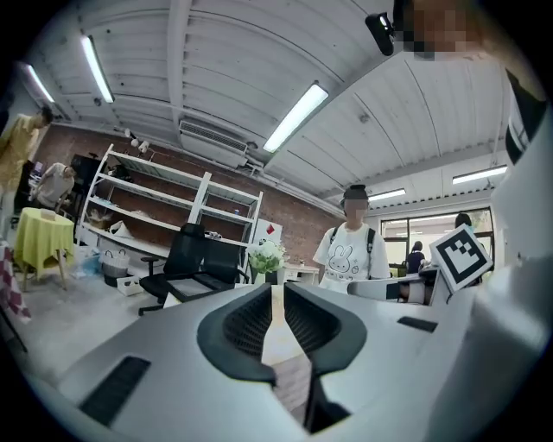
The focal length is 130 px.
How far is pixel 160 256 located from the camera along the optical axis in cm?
175.4

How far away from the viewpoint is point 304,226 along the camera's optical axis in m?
3.56

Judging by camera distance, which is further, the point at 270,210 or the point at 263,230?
the point at 270,210

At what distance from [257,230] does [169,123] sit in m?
2.80

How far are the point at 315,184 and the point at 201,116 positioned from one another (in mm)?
2904

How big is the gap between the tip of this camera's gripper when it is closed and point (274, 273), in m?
1.74

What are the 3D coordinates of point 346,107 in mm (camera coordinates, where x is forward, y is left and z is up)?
(1232, -887, 1449)

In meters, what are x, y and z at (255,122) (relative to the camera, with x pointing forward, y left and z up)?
(1.777, 0.337, 1.576)

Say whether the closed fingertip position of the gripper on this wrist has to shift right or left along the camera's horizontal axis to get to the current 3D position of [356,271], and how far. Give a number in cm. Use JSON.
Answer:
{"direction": "right", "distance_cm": 47.1}

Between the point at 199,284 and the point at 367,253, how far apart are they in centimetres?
95.5

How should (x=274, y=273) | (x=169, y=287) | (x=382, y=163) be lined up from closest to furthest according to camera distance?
1. (x=169, y=287)
2. (x=274, y=273)
3. (x=382, y=163)

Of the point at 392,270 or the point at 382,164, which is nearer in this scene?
the point at 382,164

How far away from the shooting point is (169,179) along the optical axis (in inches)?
81.13

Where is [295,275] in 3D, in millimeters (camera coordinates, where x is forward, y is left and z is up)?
(2596, -408, -1163)

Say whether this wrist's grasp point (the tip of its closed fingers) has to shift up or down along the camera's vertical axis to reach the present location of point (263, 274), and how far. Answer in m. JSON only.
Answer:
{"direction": "down", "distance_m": 0.239}

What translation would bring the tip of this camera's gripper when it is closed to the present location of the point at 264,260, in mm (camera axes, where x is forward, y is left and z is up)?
(544, 68, -152)

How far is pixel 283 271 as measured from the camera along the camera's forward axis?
2.52 metres

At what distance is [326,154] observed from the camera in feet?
7.15

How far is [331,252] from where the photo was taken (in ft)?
2.69

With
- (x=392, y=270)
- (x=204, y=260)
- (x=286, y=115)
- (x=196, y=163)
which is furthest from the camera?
(x=392, y=270)

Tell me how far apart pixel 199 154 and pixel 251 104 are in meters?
1.52

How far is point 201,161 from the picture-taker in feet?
7.98

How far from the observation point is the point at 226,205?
2.60m

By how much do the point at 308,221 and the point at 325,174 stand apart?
1.38 metres

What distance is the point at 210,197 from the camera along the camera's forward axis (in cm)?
245.2

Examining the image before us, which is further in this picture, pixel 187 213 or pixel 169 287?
pixel 187 213

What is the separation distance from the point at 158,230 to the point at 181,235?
1.10 metres
